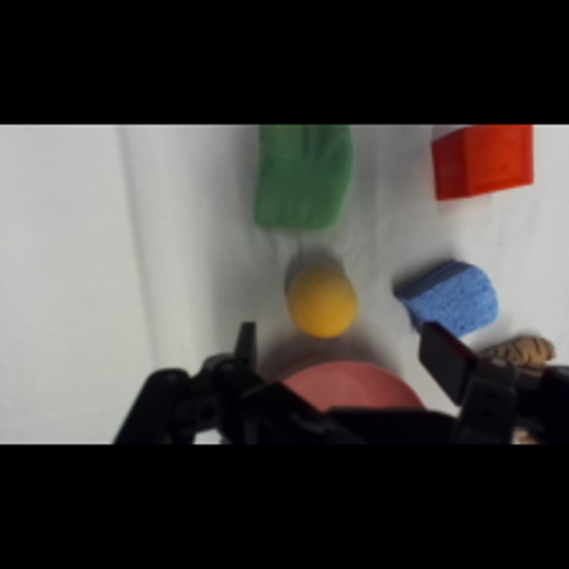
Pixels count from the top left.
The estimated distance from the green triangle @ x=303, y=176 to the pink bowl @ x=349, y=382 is 8.6 in.
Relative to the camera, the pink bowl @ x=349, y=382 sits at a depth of 13.2 in.
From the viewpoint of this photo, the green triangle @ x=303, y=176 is 10.1 in away.
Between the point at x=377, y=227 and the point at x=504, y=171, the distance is 4.3 in.
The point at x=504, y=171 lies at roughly 10.0 in from the camera.
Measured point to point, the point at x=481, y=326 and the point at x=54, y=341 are 16.7 in apart.
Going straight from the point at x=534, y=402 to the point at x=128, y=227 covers 12.7 in.
